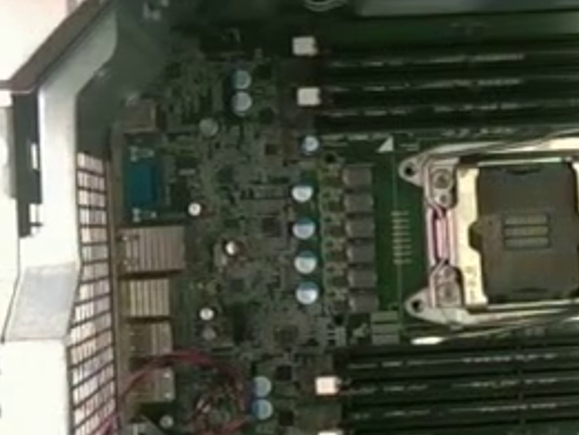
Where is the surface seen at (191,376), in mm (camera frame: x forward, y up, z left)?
(358, -64, 39)

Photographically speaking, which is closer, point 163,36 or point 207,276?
point 163,36

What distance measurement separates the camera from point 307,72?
1.142ft

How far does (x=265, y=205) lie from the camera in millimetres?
361

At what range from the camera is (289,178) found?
14.18 inches

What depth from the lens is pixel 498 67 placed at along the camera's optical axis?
0.36 m

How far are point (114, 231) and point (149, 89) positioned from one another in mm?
67

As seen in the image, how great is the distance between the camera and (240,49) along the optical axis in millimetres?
362

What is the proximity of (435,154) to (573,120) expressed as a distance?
0.192ft

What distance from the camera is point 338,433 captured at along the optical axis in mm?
343

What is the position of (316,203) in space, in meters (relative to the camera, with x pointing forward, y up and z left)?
(0.359, 0.006, -0.011)

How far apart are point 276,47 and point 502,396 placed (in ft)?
0.56

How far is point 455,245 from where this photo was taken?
13.84 inches

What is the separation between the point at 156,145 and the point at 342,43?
8.7 centimetres

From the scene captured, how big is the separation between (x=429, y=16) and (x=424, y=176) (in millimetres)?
66

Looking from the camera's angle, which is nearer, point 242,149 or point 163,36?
point 163,36

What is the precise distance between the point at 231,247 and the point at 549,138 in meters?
0.14

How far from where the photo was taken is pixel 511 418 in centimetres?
35.4

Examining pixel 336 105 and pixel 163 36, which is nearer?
pixel 163 36

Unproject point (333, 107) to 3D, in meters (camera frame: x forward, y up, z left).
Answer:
(0.356, 0.045, -0.018)

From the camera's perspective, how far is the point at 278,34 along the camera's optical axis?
0.36 metres
